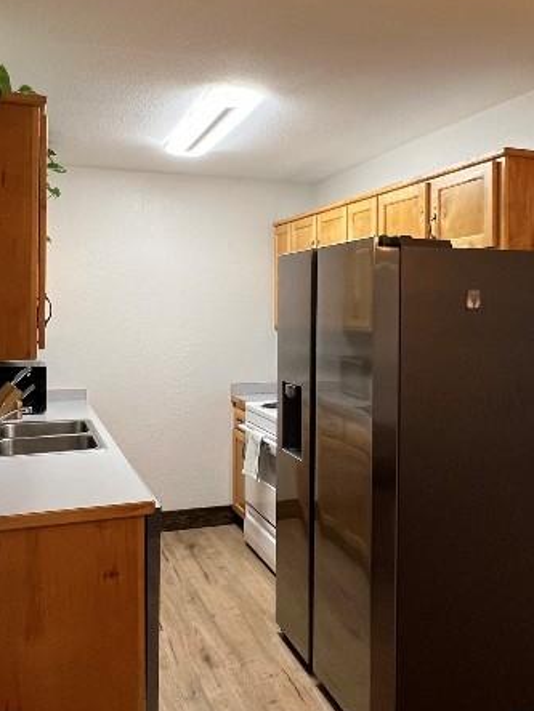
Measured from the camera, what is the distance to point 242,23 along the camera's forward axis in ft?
6.47

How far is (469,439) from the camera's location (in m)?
2.26

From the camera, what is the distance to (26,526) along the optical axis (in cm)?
183

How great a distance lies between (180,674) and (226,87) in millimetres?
2447

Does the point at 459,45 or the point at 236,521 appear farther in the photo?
the point at 236,521

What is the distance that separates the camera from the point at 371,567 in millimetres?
2223

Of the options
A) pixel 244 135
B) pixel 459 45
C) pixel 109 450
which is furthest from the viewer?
pixel 244 135

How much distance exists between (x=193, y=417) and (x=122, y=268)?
115 centimetres

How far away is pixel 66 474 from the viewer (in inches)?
89.7

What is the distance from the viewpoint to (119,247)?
4.22 metres

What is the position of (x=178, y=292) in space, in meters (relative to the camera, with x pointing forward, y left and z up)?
(4.39, 0.62, 0.45)

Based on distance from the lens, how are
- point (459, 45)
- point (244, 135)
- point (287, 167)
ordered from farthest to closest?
1. point (287, 167)
2. point (244, 135)
3. point (459, 45)

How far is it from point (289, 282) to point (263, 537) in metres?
1.69

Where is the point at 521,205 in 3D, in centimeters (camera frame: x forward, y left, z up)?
(236, -96, 57)

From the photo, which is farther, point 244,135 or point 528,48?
point 244,135

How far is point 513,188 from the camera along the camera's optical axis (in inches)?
92.4

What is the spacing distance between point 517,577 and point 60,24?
251cm

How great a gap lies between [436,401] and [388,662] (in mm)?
901

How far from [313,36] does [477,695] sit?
2401mm

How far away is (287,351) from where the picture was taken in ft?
9.35

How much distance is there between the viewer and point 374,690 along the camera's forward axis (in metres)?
2.22

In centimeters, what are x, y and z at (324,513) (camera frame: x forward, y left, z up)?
(254, -23, -62)

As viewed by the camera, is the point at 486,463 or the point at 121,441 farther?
the point at 121,441
